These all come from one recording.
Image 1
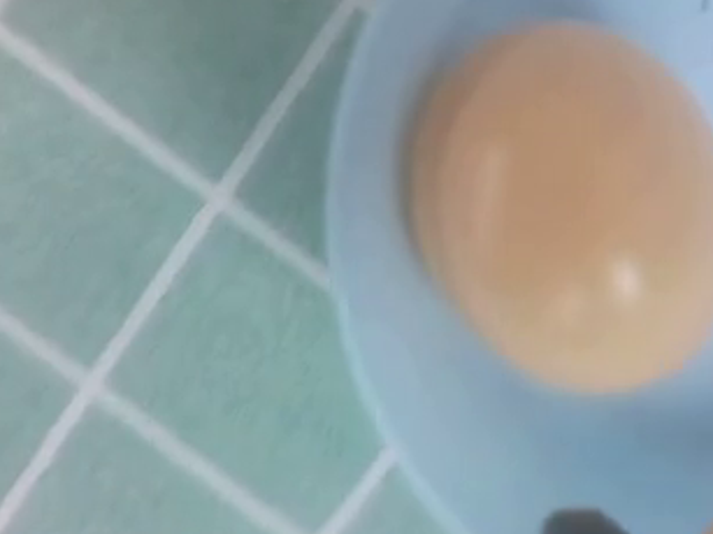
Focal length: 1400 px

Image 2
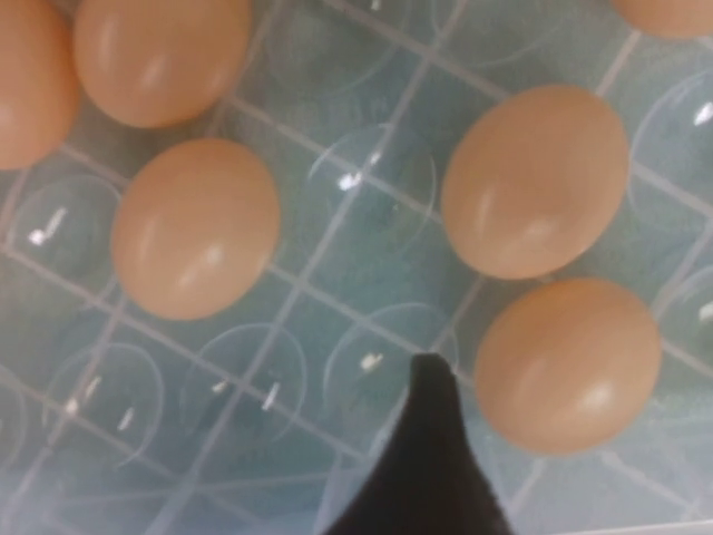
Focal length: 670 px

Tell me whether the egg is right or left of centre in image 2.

right

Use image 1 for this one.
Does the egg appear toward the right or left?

right

